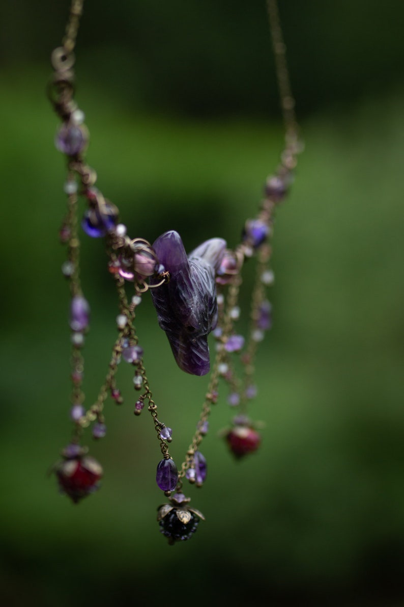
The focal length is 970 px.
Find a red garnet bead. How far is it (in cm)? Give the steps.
Pixel: (79, 476)
Opposite edges: (66, 493), (91, 457)
Span in pixels = sqrt((91 - 66)**2 + (493 - 457)**2) = 44 px
True span ~ 1.1 cm
Distance from the camera = focal length * true span / span in pixels = 970 * 1.1 / 44 = 24.2 cm
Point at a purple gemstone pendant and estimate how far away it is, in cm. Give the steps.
Pixel: (188, 299)
Opposite edges: (176, 232), (191, 373)
Span in pixels = sqrt((191 - 176)**2 + (373 - 232)**2) = 142 px
True span ~ 3.7 cm
Distance from the camera = focal length * true span / span in pixels = 970 * 3.7 / 142 = 25.3 cm
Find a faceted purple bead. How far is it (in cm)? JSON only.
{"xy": [79, 313], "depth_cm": 22.9}
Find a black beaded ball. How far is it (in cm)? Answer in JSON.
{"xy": [178, 527], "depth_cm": 25.4}
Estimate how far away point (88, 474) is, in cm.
23.6
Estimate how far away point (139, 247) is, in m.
0.242
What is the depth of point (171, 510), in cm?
25.5
